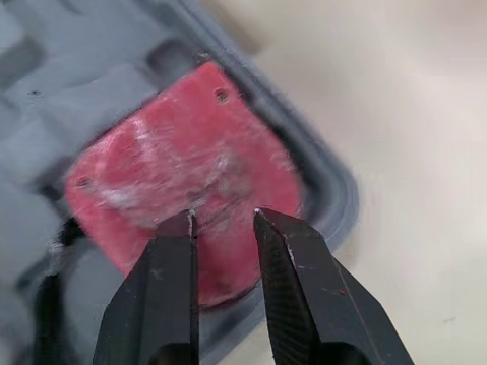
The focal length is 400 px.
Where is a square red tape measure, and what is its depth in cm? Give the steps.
Location: (171, 164)
Edge pixels: (126, 119), (257, 277)
Size in the image = sqrt((257 - 126)^2 + (277 - 119)^2) = 205 px
Physical size: about 5.5 cm
Depth = focal length * physical size / size in the image = 400 * 5.5 / 205 = 10.7 cm
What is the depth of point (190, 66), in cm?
12.4
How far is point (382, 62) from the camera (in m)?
0.128
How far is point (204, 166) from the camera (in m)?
0.105
